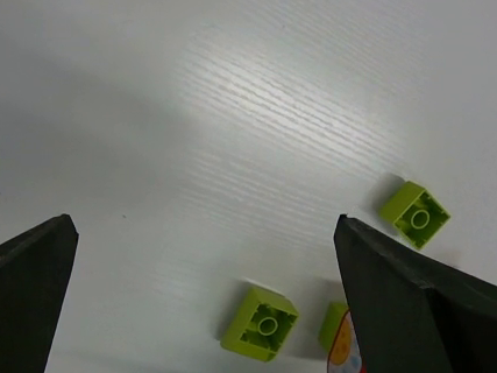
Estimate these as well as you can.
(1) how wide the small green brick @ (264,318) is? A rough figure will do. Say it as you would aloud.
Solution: Four centimetres
